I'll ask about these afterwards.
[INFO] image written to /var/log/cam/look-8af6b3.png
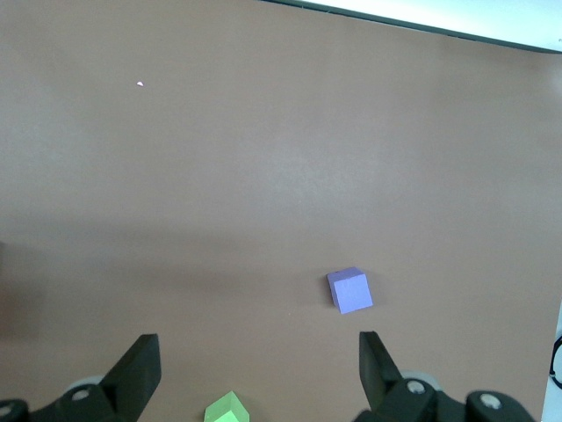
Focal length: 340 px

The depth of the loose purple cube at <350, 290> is 23.4 inches.
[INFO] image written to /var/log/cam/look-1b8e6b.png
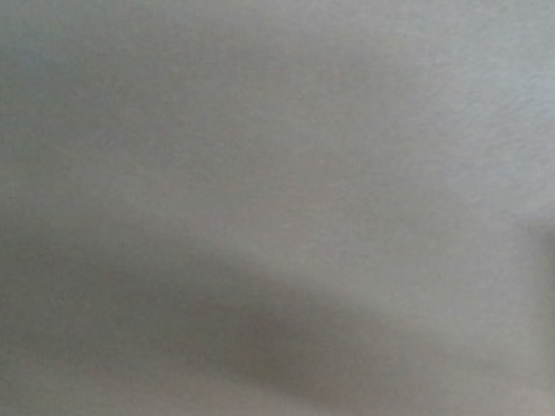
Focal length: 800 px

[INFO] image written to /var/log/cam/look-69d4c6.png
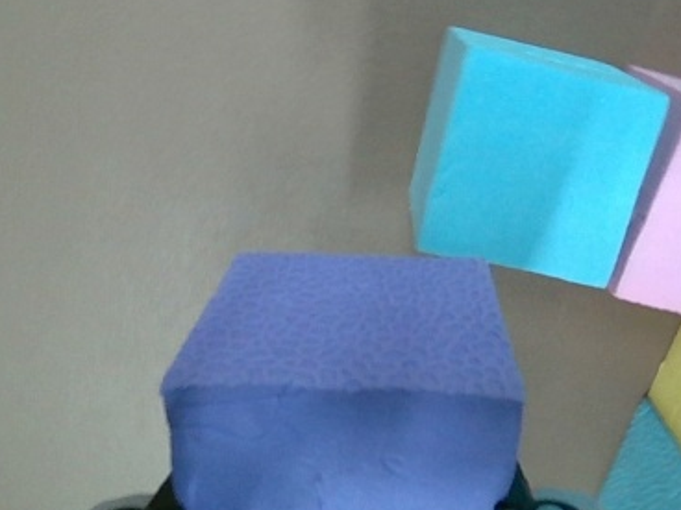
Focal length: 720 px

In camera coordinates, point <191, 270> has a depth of 10.9 inches.
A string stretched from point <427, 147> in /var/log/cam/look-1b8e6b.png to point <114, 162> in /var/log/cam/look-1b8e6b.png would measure 3.6 inches.
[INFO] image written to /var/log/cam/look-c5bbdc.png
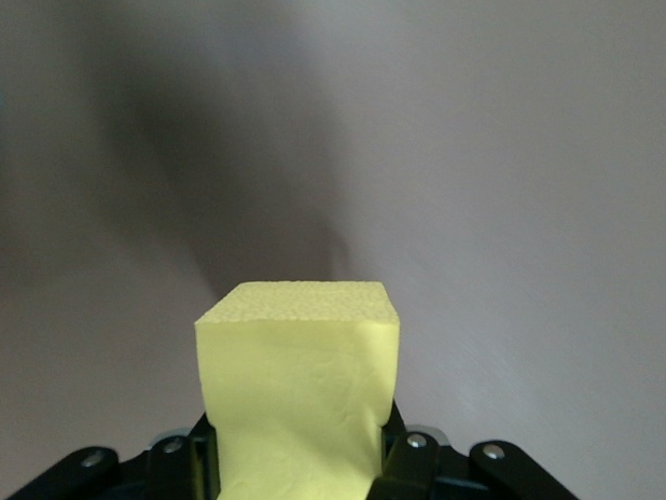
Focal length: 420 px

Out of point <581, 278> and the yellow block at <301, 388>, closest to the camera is the yellow block at <301, 388>.
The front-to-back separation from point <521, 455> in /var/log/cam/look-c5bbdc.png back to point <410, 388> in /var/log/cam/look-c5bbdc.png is 5.4 inches.
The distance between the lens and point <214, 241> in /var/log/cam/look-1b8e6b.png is 9.8 inches.
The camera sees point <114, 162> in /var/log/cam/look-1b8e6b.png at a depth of 9.8 inches.
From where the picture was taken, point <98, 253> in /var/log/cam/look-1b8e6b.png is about 10.0 inches away.
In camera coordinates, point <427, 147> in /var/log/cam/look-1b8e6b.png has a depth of 9.3 inches.
